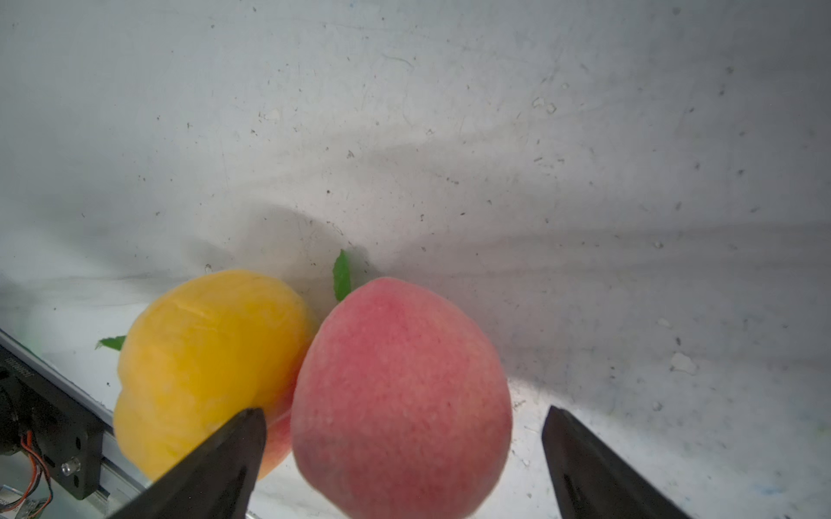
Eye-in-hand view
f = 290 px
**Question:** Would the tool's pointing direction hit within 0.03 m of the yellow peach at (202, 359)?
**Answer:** no

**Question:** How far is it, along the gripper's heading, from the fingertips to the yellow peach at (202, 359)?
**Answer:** 0.8 cm

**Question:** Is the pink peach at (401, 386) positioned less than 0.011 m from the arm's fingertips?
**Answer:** no

